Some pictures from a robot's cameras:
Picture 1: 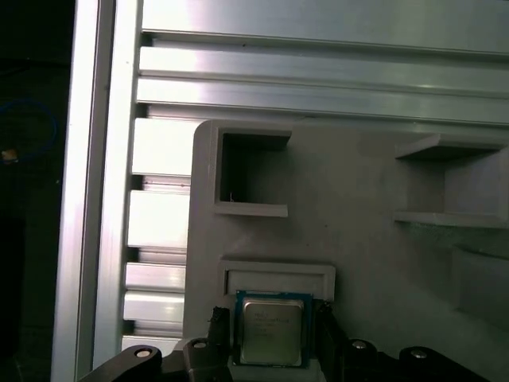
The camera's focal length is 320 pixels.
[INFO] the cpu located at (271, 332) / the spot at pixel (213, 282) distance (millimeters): 39
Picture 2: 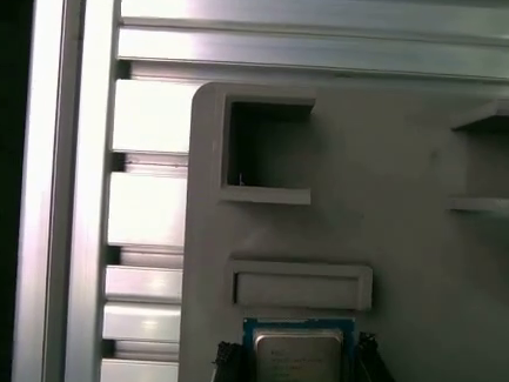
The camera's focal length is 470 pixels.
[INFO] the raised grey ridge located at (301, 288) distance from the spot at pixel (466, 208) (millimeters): 70
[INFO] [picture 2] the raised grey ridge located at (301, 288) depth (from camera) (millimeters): 183
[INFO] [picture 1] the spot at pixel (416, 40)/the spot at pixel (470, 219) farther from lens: spot at pixel (416, 40)
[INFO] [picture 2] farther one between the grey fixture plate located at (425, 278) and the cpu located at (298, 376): grey fixture plate
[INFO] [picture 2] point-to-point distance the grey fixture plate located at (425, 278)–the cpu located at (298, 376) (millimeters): 74
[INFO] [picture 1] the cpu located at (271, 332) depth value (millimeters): 145
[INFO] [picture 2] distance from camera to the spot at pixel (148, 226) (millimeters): 201
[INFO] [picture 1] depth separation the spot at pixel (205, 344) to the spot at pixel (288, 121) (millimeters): 66
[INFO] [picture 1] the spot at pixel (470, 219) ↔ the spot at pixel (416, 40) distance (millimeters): 108
